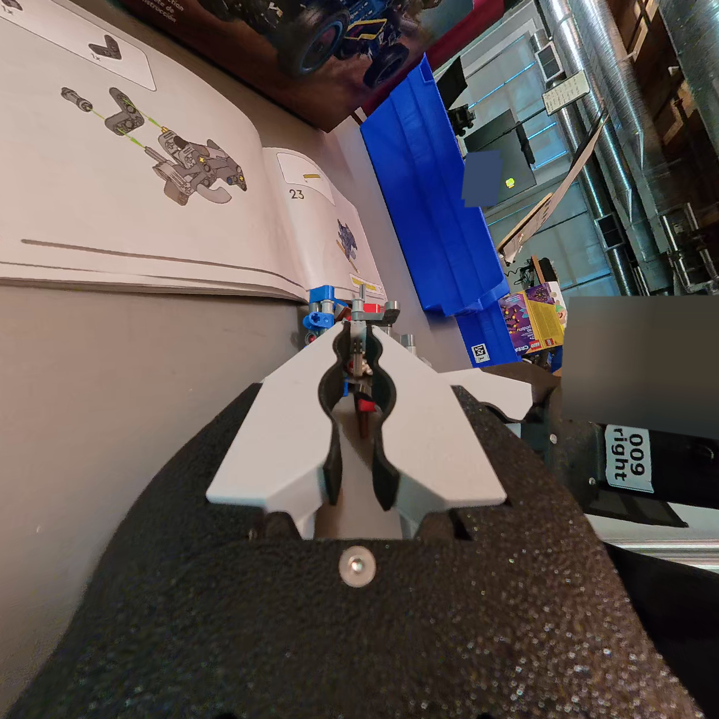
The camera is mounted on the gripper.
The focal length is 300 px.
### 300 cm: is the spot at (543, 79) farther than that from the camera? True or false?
True

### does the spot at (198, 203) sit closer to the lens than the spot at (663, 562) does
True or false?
True

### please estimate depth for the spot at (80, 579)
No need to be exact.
Approx. 7 cm

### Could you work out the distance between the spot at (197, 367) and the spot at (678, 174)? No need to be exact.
Approx. 626 cm

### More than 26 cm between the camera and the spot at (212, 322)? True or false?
False

